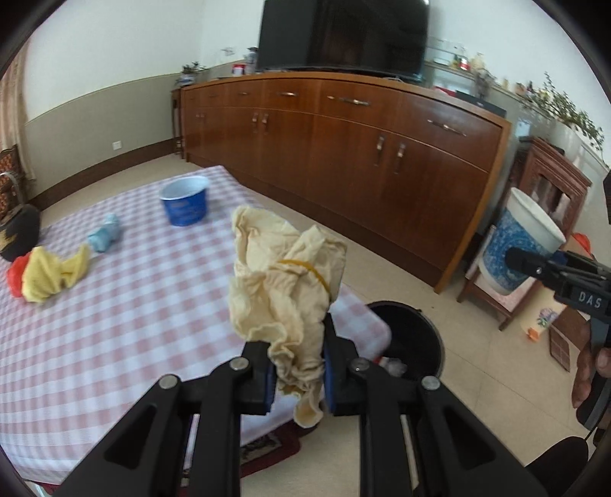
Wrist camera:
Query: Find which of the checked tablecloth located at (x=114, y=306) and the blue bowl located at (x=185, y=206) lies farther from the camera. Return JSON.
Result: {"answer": "blue bowl"}
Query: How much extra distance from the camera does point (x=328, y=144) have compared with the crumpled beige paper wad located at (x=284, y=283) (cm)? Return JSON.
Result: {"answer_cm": 85.2}
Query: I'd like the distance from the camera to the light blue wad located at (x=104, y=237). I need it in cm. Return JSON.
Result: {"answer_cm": 25.0}
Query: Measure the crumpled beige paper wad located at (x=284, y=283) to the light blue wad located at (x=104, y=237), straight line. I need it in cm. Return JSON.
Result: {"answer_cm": 31.6}
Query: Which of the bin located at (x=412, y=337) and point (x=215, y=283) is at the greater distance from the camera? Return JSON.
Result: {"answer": "bin located at (x=412, y=337)"}
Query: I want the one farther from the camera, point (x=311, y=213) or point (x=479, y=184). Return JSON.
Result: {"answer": "point (x=311, y=213)"}
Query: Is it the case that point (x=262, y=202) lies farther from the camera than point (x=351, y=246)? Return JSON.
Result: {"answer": true}
